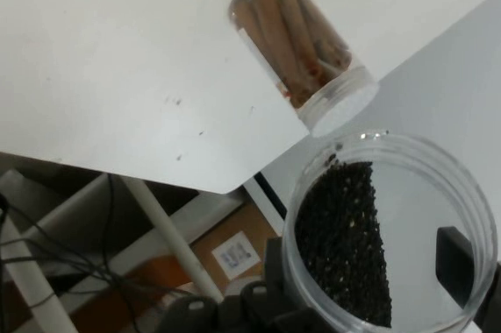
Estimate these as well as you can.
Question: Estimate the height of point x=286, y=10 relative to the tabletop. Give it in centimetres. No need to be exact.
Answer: About 4 centimetres

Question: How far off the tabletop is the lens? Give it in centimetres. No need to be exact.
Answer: About 22 centimetres

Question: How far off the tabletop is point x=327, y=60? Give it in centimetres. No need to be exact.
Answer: About 9 centimetres

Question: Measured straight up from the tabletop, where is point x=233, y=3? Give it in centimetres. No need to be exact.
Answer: About 0 centimetres

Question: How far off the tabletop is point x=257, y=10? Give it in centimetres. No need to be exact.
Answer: About 2 centimetres

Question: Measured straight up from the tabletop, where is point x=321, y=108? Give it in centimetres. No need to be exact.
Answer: About 11 centimetres

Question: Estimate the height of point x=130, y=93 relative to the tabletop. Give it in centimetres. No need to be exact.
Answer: About 0 centimetres

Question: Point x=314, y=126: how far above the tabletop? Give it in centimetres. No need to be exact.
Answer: About 12 centimetres

